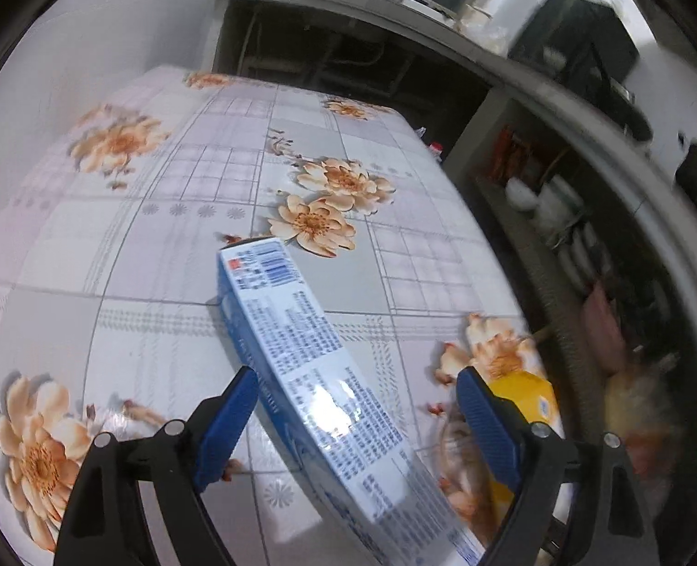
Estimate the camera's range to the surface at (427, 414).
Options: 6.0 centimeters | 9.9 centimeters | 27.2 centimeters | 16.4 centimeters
16.4 centimeters
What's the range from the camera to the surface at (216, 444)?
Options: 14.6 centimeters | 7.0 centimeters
7.0 centimeters
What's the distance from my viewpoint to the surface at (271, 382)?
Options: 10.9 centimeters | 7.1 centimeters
10.9 centimeters
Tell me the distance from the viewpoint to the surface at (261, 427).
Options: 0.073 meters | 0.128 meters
0.128 meters
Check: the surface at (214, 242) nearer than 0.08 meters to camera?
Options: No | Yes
No
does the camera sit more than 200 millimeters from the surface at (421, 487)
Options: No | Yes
No
